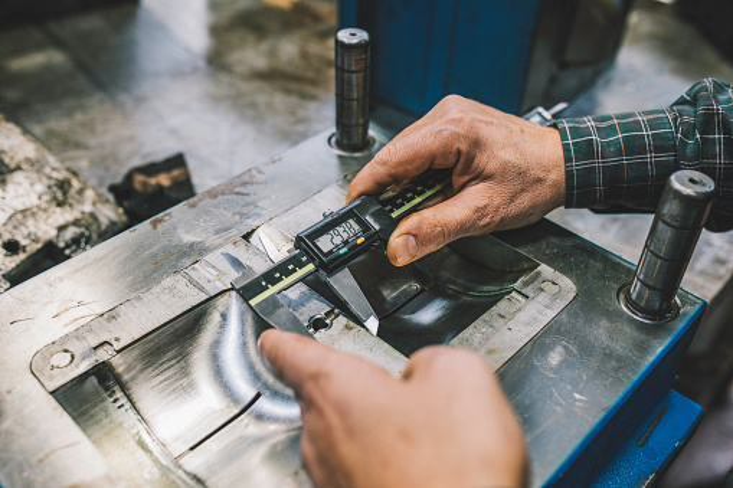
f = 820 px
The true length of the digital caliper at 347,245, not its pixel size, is 21.3 centimeters.
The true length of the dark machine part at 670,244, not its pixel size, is 8.3 centimeters.
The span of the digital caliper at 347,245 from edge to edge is 7.2 centimeters.
